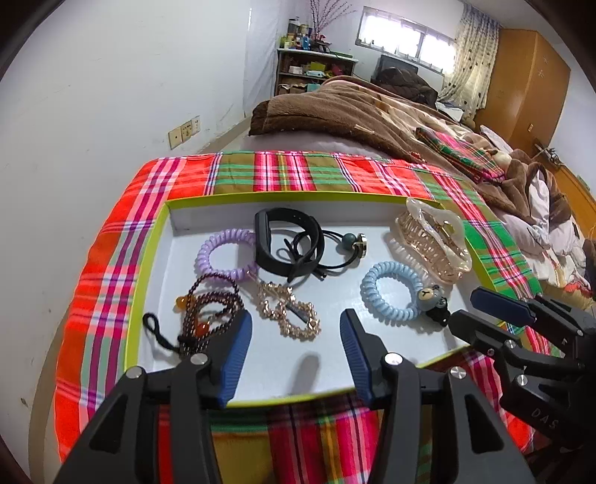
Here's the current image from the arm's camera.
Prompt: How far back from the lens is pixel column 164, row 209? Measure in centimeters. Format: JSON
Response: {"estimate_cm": 16.5}

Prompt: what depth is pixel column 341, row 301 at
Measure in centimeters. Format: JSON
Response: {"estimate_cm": 16.3}

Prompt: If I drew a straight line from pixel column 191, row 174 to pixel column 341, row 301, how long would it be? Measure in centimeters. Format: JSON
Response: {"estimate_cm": 21.6}

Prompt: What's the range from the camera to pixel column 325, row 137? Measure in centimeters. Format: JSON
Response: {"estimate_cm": 37.7}

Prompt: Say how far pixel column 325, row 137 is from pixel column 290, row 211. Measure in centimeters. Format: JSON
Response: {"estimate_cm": 26.5}

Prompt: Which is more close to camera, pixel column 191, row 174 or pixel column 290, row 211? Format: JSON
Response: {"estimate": "pixel column 290, row 211"}

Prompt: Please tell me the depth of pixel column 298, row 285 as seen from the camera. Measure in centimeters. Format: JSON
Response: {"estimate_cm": 16.9}

